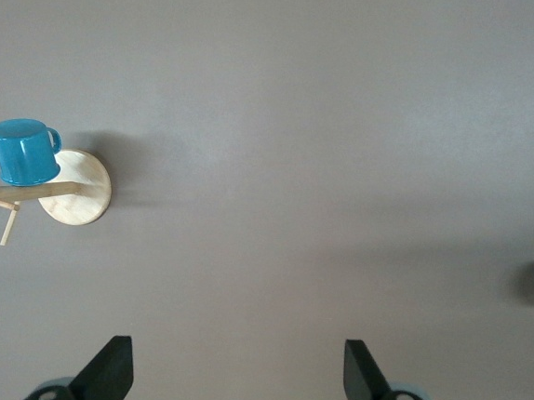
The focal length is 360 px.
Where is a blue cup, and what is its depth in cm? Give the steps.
Position in the image: (26, 145)
Edges: (22, 119), (35, 184)
Apparent size = √((35 − 22)² + (184 − 119)²) = 66 px
Real size ≈ 9.0 cm
Distance = focal length × real size / apparent size = 360 × 9.0 / 66 = 49.1 cm
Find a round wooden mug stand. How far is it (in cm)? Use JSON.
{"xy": [75, 198], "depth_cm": 61.7}
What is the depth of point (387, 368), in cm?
65.0
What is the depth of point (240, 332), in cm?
65.4
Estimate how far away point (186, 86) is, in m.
0.592
